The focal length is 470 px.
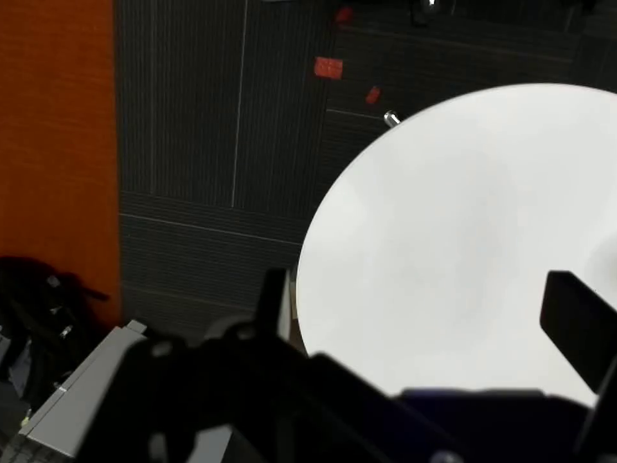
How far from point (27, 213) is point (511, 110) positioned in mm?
1494

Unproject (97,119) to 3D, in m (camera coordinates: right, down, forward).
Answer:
(-0.603, -0.321, 1.373)

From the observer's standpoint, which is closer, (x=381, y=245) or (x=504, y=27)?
(x=381, y=245)

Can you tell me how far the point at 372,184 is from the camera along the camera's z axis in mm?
605

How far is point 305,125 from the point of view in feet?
4.230

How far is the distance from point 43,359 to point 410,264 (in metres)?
1.296

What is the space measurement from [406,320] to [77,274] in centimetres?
127.3

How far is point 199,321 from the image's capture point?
5.102 ft

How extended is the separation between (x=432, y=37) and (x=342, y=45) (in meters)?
0.225

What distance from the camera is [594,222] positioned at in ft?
1.937

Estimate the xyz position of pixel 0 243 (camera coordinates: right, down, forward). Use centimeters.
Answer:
(-101.2, 4.0, 159.1)

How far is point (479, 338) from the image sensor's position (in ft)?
2.196

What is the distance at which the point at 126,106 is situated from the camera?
4.420ft

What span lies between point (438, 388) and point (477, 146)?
0.369 m

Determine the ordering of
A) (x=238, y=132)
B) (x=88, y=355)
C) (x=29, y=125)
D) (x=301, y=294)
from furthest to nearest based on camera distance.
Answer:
(x=88, y=355) → (x=29, y=125) → (x=238, y=132) → (x=301, y=294)

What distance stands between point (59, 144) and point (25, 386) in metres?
0.760

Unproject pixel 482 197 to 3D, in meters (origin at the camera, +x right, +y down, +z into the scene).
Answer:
(0.222, -0.044, 0.595)

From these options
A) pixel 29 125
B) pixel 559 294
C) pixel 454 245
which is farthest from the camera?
pixel 29 125

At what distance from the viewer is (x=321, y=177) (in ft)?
4.371

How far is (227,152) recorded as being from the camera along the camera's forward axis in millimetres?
1350

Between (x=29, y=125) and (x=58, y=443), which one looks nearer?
(x=58, y=443)

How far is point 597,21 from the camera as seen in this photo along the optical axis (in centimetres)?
110.0

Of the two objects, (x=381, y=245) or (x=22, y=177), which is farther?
(x=22, y=177)
